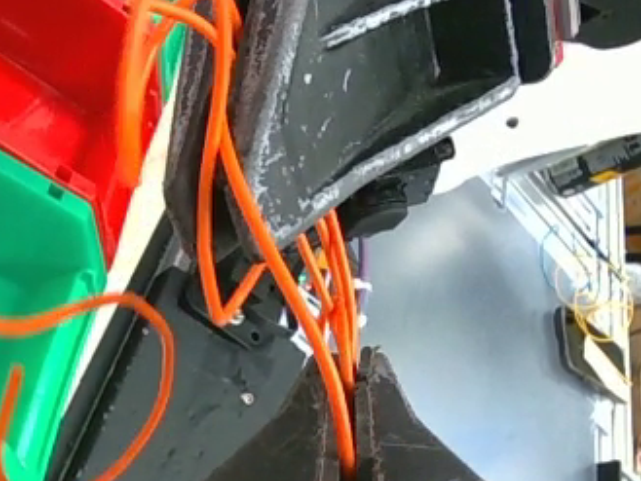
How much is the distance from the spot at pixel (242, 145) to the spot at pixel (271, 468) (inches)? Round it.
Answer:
I get 2 inches.
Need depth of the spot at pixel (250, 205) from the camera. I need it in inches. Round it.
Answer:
The camera is 4 inches from the spot at pixel (250, 205).
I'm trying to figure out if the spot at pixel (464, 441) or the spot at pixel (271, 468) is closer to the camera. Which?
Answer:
The spot at pixel (271, 468) is nearer the lens.
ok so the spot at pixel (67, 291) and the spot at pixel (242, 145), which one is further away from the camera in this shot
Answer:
Probably the spot at pixel (67, 291).
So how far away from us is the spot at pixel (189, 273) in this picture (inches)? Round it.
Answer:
Somewhere near 18 inches.
